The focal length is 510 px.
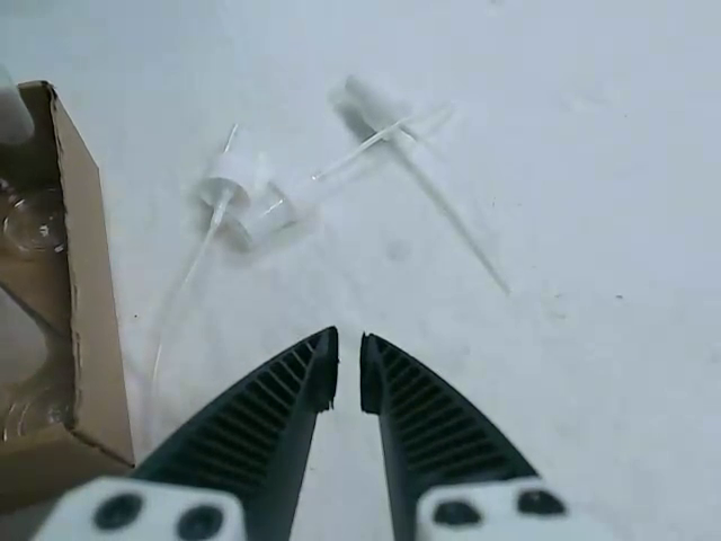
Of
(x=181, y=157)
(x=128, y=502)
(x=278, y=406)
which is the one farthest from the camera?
(x=181, y=157)

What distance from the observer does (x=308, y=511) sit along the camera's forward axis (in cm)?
19.0

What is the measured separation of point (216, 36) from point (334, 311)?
0.207 meters

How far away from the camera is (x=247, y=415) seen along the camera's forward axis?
10.0 centimetres

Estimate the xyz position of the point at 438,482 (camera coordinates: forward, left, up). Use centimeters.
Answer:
(8.2, -1.1, -3.4)

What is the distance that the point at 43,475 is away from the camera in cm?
16.2

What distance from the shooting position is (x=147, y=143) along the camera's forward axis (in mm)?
273

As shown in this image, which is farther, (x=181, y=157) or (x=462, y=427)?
(x=181, y=157)

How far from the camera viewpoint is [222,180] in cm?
23.3

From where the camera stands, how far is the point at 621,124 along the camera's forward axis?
0.969ft

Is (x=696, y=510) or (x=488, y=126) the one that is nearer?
(x=696, y=510)

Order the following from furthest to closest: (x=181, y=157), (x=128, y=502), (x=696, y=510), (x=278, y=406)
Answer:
(x=181, y=157), (x=696, y=510), (x=278, y=406), (x=128, y=502)

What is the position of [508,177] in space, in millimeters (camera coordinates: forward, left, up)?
(271, -73, 50)

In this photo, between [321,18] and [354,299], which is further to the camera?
[321,18]

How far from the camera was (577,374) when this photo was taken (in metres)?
0.217

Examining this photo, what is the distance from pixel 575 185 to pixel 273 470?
23.6 centimetres

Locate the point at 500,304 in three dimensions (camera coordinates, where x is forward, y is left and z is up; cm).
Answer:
(23.3, -5.9, -1.5)

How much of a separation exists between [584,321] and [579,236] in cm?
4.7

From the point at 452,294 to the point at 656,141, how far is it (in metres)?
0.160

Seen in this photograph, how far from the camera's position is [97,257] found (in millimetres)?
217

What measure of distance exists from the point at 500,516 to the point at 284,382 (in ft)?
0.182

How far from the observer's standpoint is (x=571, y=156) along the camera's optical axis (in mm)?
281

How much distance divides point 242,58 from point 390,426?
10.99 inches
